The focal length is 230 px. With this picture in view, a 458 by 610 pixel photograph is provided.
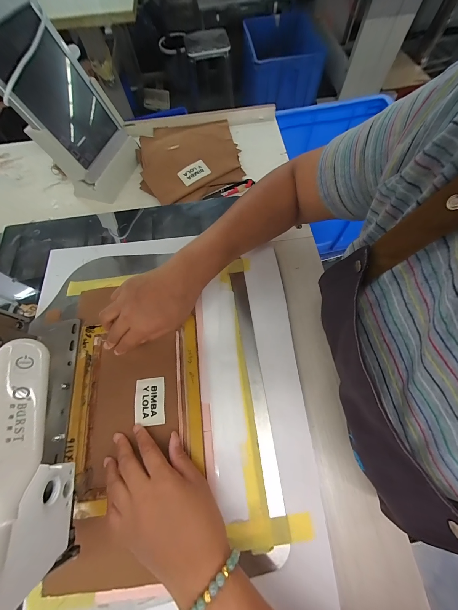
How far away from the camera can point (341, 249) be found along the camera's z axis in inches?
26.59

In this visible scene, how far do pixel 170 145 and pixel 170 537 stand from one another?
2.061 ft

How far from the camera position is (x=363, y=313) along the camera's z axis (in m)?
0.228

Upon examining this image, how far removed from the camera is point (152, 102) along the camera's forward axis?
1819 mm

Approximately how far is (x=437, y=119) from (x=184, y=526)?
1.309ft

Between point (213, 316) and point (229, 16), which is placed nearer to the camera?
point (213, 316)

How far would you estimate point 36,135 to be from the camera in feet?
1.188

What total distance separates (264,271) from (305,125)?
1.820 feet

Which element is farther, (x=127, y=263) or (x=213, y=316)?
(x=127, y=263)

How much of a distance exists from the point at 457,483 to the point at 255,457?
7.22 inches

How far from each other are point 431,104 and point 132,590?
20.64 inches

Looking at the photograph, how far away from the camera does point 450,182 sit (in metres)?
0.168

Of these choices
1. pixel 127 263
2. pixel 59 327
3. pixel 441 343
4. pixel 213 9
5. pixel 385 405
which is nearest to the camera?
pixel 441 343

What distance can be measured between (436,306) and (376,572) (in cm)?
30.2

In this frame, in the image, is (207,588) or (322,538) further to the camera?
(322,538)

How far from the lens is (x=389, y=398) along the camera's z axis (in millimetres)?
205

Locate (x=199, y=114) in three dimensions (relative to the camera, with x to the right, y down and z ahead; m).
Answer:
(-0.068, -0.446, 0.534)

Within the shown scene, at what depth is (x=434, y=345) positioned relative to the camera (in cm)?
17.6

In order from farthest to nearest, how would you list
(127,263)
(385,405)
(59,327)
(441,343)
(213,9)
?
(213,9) → (127,263) → (59,327) → (385,405) → (441,343)

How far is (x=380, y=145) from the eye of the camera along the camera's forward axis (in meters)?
0.216

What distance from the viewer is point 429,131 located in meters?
0.178

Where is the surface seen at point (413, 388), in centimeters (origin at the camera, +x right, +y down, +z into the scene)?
(15.4, 7.0, 19.0)

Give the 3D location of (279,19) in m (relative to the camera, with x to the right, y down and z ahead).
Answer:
(0.366, -2.089, 1.666)
